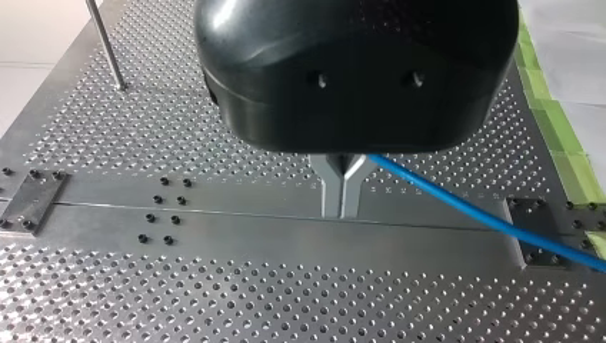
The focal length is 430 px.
farther target (the spot at <312, 255>, the spot at <542, 90>) = the spot at <542, 90>
the spot at <548, 185> depth from viewpoint = 59 centimeters
camera depth of the spot at <318, 273> = 49 centimeters
the spot at <542, 90> to the spot at <382, 263> straight line = 45 centimeters
depth at the spot at <59, 197> = 56 centimeters
